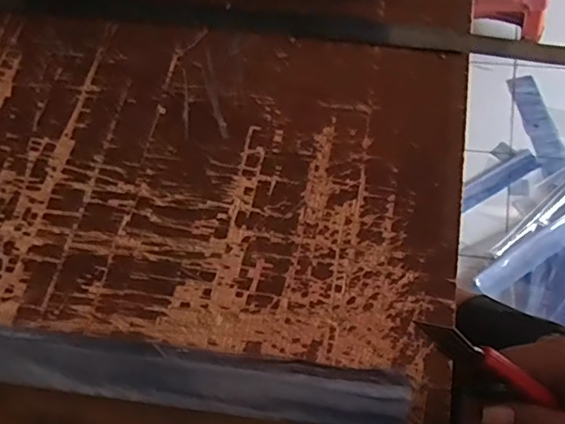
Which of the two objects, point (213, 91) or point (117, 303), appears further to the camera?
point (213, 91)

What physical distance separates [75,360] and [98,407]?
3.5 cm

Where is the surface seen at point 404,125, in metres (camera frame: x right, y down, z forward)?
(0.105, -0.072, 0.482)

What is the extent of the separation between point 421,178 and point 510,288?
95.3cm

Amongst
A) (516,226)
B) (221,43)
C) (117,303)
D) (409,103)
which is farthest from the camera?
(516,226)

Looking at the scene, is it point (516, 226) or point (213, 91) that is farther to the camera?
point (516, 226)

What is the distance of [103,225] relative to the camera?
461 millimetres

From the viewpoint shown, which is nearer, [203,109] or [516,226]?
[203,109]

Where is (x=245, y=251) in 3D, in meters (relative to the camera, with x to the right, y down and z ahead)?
(-0.026, 0.032, 0.438)

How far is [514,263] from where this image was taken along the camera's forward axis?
1.303m

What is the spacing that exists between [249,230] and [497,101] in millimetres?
1284

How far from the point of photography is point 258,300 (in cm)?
41.9

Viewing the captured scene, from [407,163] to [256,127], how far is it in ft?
0.427

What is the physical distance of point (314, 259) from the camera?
1.413 feet

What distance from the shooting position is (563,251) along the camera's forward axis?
50.98 inches

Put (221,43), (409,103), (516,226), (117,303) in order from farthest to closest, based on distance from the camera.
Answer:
(516,226), (221,43), (409,103), (117,303)

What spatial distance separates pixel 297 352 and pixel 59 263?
0.642 ft

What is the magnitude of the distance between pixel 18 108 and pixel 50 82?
3.7 centimetres

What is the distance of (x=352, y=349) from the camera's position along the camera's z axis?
0.396 m

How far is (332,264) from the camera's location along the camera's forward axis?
1.401ft

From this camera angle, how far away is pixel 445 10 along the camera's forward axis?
1.745 feet

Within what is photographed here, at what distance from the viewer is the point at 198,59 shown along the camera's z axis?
53.4 centimetres

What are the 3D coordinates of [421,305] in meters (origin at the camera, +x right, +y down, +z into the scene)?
(0.103, 0.069, 0.405)
